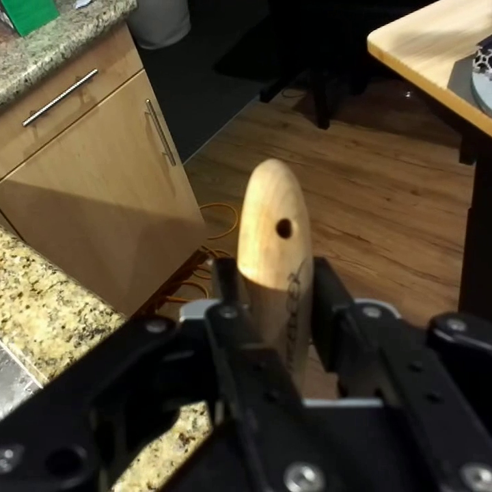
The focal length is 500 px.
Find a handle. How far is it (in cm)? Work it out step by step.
Location: (46, 108)
Endpoints: (22, 125), (97, 70)
Size in pixels = sqrt((97 - 22)^2 + (125 - 70)^2) = 93 px
True size ≈ 19.7 cm
Depth = focal length * true size / size in pixels = 500 * 19.7 / 93 = 105.9 cm
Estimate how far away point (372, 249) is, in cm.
148.5
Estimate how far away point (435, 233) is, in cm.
145.5
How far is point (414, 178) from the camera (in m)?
1.62
